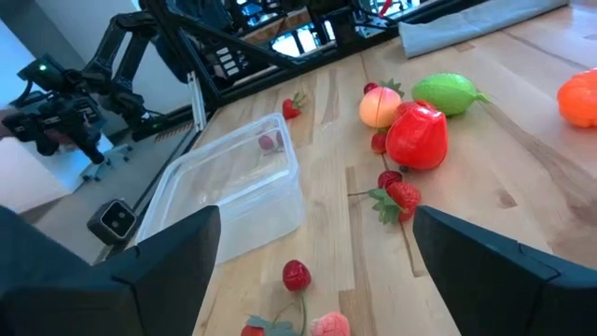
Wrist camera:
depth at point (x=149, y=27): 0.75 meters
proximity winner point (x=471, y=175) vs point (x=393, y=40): point (x=471, y=175)
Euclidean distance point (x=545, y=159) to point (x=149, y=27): 0.84 meters
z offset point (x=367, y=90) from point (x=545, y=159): 0.21 meters
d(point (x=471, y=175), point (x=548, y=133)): 0.08 meters
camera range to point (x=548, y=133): 0.27 meters
